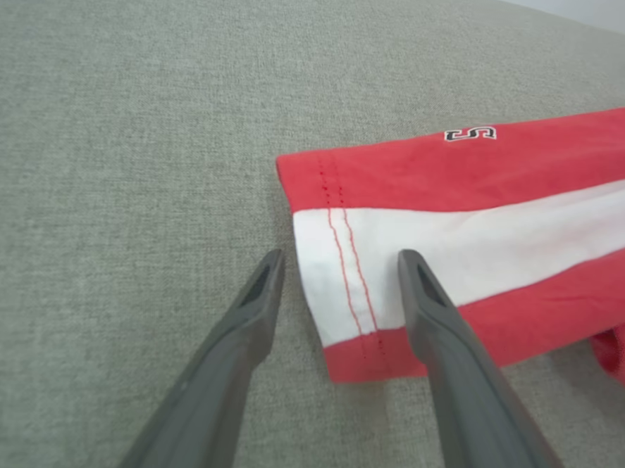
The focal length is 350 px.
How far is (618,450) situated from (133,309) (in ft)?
0.563

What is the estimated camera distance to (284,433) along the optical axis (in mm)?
98

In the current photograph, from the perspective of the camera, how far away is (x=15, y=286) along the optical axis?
0.101 m

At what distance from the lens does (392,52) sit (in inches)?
7.56

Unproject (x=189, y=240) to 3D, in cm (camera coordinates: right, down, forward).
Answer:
(-4.0, 0.2, 11.5)

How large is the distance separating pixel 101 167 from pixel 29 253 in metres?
0.035

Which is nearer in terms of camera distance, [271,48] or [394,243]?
[394,243]

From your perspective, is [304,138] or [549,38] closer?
[304,138]

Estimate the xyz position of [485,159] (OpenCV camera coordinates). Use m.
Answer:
(0.074, -0.032, 0.143)

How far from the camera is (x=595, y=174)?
13.8 centimetres

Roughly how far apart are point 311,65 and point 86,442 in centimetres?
16.7

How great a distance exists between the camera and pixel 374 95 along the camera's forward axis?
167 millimetres

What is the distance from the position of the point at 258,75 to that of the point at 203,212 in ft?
0.252

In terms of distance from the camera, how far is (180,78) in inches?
5.83

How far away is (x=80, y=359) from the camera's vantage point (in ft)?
0.317

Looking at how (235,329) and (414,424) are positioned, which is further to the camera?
(414,424)

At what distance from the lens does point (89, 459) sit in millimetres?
89

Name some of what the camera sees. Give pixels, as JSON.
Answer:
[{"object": "hem", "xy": [338, 298]}]
